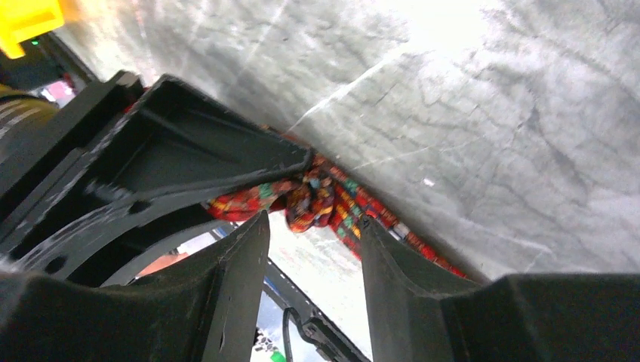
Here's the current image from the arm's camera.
Query: How far does the TCP still need to travel forward to reach the level of the yellow tray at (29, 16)? In inches, please.
Result: 9.5
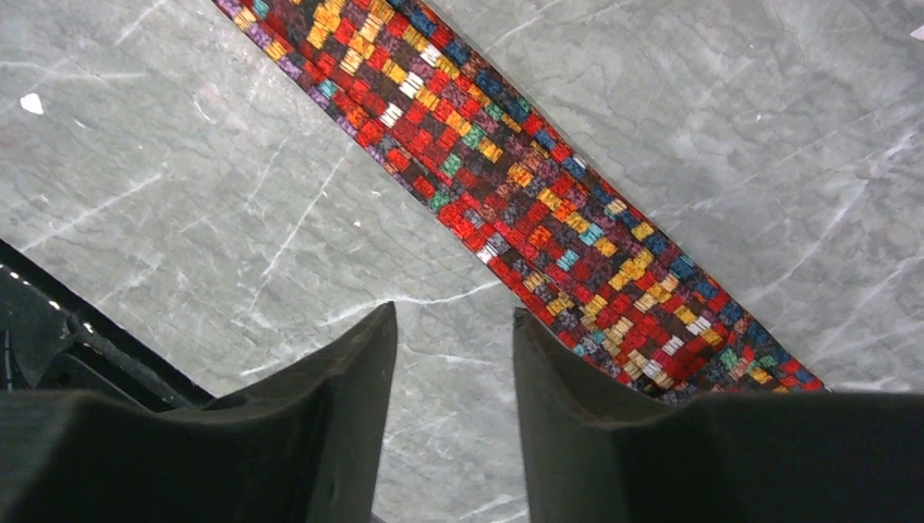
Query: How far does the TCP still need to travel forward to reach the level of the strip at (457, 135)? In inches, please.
Result: 2.7
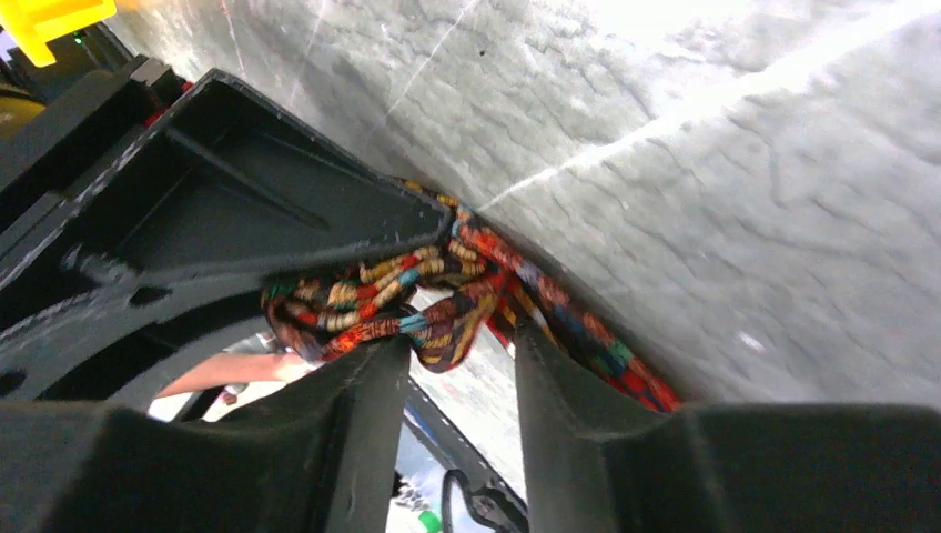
Query: How far does the TCP still need to travel forward to reach the level of the yellow tray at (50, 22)? In inches, please.
Result: 8.9
